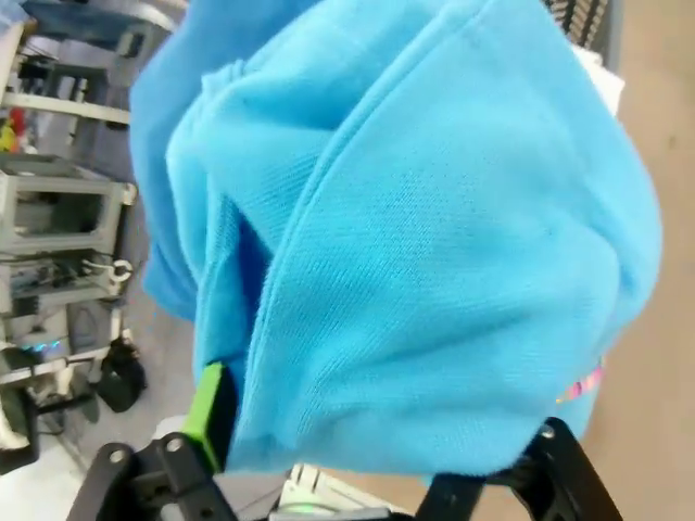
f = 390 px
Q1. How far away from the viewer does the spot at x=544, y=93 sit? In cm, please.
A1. ~7.7 cm

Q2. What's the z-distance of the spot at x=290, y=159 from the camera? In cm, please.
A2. ~7.4 cm

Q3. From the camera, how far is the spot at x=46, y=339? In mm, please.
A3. ~1904 mm

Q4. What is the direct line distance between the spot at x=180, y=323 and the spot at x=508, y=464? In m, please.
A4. ~1.828 m

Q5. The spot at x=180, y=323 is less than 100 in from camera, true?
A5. Yes

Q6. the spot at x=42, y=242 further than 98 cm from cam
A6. Yes

